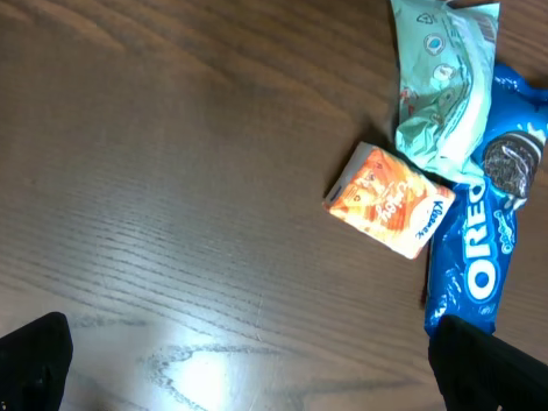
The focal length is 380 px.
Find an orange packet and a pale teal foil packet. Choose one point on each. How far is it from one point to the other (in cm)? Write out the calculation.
Orange packet: at (383, 199), depth ≈ 24.7 cm
Pale teal foil packet: at (446, 34), depth ≈ 22.8 cm
Gap in the image plane ≈ 10.5 cm
Depth gap = 24.7 − 22.8 = 1.9 cm
Straight-line distance = √(gap in the image plane² + depth gap²) = √(10.5² + 1.9²) = 10.7 cm
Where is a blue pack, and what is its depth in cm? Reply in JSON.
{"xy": [474, 241], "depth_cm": 26.1}
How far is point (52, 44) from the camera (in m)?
0.245
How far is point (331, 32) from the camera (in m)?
0.256
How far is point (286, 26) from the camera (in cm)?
25.3
